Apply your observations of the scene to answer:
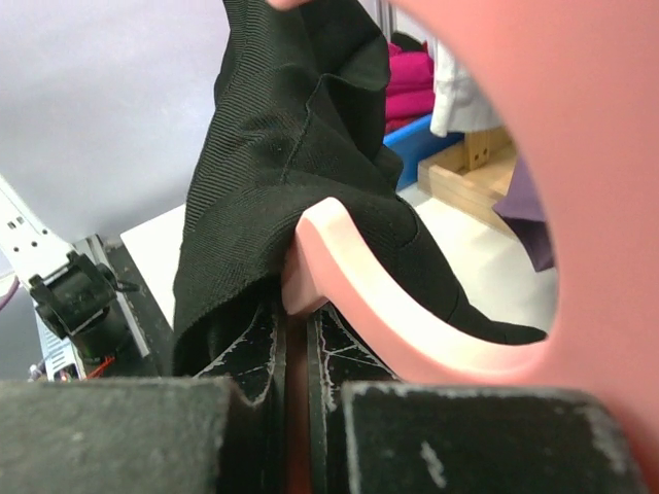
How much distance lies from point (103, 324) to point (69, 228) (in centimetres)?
33.8

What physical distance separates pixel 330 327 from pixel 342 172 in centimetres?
4.6

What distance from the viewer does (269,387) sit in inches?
2.85

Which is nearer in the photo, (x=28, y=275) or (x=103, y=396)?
(x=103, y=396)

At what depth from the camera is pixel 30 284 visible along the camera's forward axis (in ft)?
1.533

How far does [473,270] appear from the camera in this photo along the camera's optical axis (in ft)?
2.029

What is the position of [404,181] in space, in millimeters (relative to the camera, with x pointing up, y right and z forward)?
(112, 127, 774)

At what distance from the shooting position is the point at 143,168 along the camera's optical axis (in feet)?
2.664

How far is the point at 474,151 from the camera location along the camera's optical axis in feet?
2.566

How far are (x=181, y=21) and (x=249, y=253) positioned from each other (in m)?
0.781

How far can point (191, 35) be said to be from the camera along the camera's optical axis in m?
0.753

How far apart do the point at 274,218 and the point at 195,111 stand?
802mm

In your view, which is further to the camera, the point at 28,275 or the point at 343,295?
the point at 28,275

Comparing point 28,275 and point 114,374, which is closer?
point 28,275

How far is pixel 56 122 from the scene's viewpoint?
69.4 centimetres

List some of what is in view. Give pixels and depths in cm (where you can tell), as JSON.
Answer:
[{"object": "hanger", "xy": [642, 206]}, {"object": "skirt", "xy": [281, 154], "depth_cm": 11.9}]

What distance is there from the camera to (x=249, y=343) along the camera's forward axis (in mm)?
97

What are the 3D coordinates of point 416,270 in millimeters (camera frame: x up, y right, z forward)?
(-6, 23, 122)
